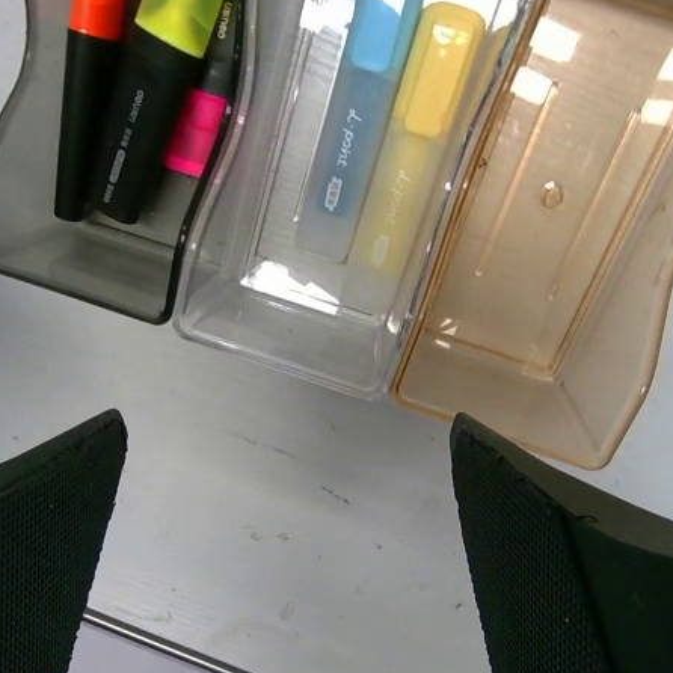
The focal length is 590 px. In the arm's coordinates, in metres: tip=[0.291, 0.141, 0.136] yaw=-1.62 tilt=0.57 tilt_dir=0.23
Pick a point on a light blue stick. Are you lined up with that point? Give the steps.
Light blue stick: at (365, 92)
Going straight down, the gripper lands at: (347, 305)
Gap right in the picture ≈ 0.007 m
Gap up in the picture ≈ 0.087 m
Picture right, in the arm's axes = (cos(yaw), sin(yaw)) = (cos(-1.62), sin(-1.62)) = (-0.049, -0.999)
Picture up, in the arm's axes = (-sin(yaw), cos(yaw)) = (0.999, -0.049)
Move = gap right × picture right + gap up × picture up = 0.007 × (-0.049, -0.999) + 0.087 × (0.999, -0.049) = (0.087, -0.011) m
Target = tip + move = (0.291, 0.141) + (0.087, -0.011) = (0.378, 0.130) m
Distance to move = √(0.087² + (-0.011)²) = 0.088 m
Lined up (within 0.02 m)? 0.088 ≥ 0.02, so no
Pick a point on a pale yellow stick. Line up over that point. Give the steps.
Pale yellow stick: at (417, 122)
Going straight down, the gripper lands at: (347, 305)
Gap right in the picture ≈ 0.027 m
Gap up in the picture ≈ 0.075 m
Picture right, in the arm's axes = (cos(yaw), sin(yaw)) = (cos(-1.62), sin(-1.62)) = (-0.049, -0.999)
Picture up, in the arm's axes = (-sin(yaw), cos(yaw)) = (0.999, -0.049)
Move = gap right × picture right + gap up × picture up = 0.027 × (-0.049, -0.999) + 0.075 × (0.999, -0.049) = (0.074, -0.031) m
Target = tip + move = (0.291, 0.141) + (0.074, -0.031) = (0.365, 0.110) m
Distance to move = √(0.074² + (-0.031)²) = 0.080 m
Lined up to begin with (within 0.02 m)? 0.080 ≥ 0.02, so no
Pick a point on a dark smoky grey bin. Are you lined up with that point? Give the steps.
Dark smoky grey bin: at (77, 260)
Going straight down, the gripper lands at: (347, 305)
Gap right in the picture ≈ -0.108 m
Gap up in the picture ≈ 0.023 m
Picture right, in the arm's axes = (cos(yaw), sin(yaw)) = (cos(-1.62), sin(-1.62)) = (-0.049, -0.999)
Picture up, in the arm's axes = (-sin(yaw), cos(yaw)) = (0.999, -0.049)
Move = gap right × picture right + gap up × picture up = -0.108 × (-0.049, -0.999) + 0.023 × (0.999, -0.049) = (0.028, 0.107) m
Target = tip + move = (0.291, 0.141) + (0.028, 0.107) = (0.319, 0.248) m
Distance to move = √(0.028² + 0.107²) = 0.111 m
Lined up (within 0.02 m)? 0.111 ≥ 0.02, so no
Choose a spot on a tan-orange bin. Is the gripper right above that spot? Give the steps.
Tan-orange bin: at (554, 260)
Going straight down, the gripper lands at: (347, 305)
Gap right in the picture ≈ 0.086 m
Gap up in the picture ≈ 0.023 m
Picture right, in the arm's axes = (cos(yaw), sin(yaw)) = (cos(-1.62), sin(-1.62)) = (-0.049, -0.999)
Picture up, in the arm's axes = (-sin(yaw), cos(yaw)) = (0.999, -0.049)
Move = gap right × picture right + gap up × picture up = 0.086 × (-0.049, -0.999) + 0.023 × (0.999, -0.049) = (0.019, -0.087) m
Target = tip + move = (0.291, 0.141) + (0.019, -0.087) = (0.310, 0.054) m
Distance to move = √(0.019² + (-0.087)²) = 0.089 m
Lined up (within 0.02 m)? 0.089 ≥ 0.02, so no
